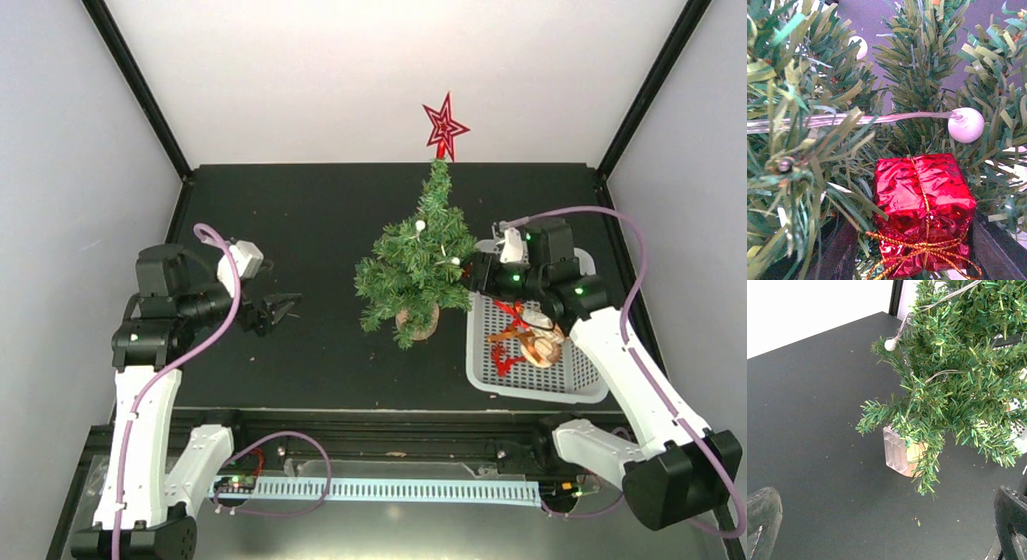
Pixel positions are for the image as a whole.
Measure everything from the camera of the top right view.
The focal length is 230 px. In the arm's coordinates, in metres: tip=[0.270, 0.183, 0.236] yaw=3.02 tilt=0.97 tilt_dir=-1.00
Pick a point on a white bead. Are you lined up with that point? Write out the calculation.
White bead: pixel (966, 125)
Spot straight below the gripper: (909, 220)
Offset right in the picture ≈ 0.025 m
Offset up in the picture ≈ 0.037 m
Picture right, in the arm's axes = (cos(yaw), sin(yaw)) = (cos(3.02), sin(3.02)) = (-0.993, 0.121)
Picture up, in the arm's axes = (-sin(yaw), cos(yaw)) = (-0.121, -0.993)
Move = offset right × picture right + offset up × picture up = 0.025 × (-0.993, 0.121) + 0.037 × (-0.121, -0.993) = (-0.029, -0.034) m
Target = tip + move = (0.270, 0.183) + (-0.029, -0.034) = (0.241, 0.149) m
Length of the move = √((-0.029)² + (-0.034)²) = 0.045 m
Lined up (within 0.02 m)? 0.045 ≥ 0.02, so no
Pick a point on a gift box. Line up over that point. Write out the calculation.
Gift box: pixel (922, 204)
Spot straight below the gripper: (909, 220)
Offset right in the picture ≈ 0.016 m
Offset up in the picture ≈ 0.007 m
Picture right, in the arm's axes = (cos(yaw), sin(yaw)) = (cos(3.02), sin(3.02)) = (-0.993, 0.121)
Picture up, in the arm's axes = (-sin(yaw), cos(yaw)) = (-0.121, -0.993)
Move = offset right × picture right + offset up × picture up = 0.016 × (-0.993, 0.121) + 0.007 × (-0.121, -0.993) = (-0.017, -0.005) m
Target = tip + move = (0.270, 0.183) + (-0.017, -0.005) = (0.253, 0.178) m
Length of the move = √((-0.017)² + (-0.005)²) = 0.018 m
Lined up already (within 0.02 m)? 0.018 < 0.02, so yes
